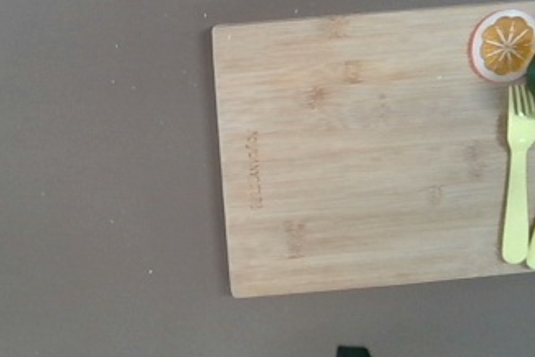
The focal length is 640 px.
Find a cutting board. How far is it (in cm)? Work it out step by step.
Pixel: (362, 131)
Edges: (415, 11), (437, 278)
Apparent size = √((437 − 415)² + (278 − 11)²) = 268 px
True size ≈ 23.5 cm
Distance from the camera = focal length × true size ÷ apparent size = 640 × 23.5 ÷ 268 = 56.1 cm
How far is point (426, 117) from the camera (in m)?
0.518
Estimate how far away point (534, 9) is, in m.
0.500
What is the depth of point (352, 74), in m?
0.509
